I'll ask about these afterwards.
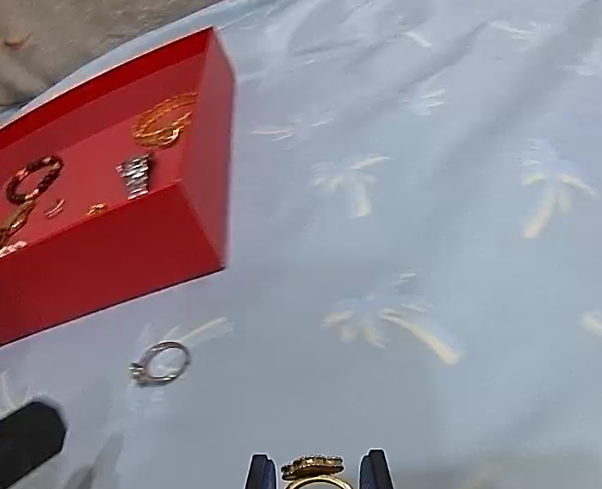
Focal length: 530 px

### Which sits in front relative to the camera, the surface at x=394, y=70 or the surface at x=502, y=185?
The surface at x=502, y=185.

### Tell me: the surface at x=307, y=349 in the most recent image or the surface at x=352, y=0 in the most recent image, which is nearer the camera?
The surface at x=307, y=349 in the most recent image.

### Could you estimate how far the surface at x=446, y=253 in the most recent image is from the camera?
20.4 cm.

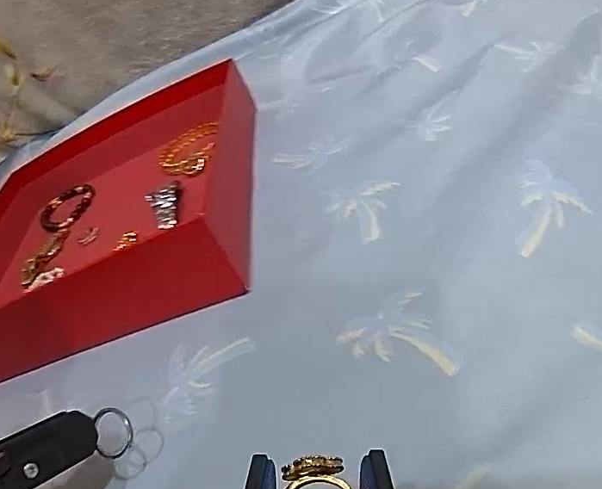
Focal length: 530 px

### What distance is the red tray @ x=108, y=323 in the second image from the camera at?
26.6 cm.

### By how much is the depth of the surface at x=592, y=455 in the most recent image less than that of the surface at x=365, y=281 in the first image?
7.0 cm.

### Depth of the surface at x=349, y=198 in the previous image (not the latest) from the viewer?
25.0 cm.

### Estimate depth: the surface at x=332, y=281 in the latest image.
24.4 cm.

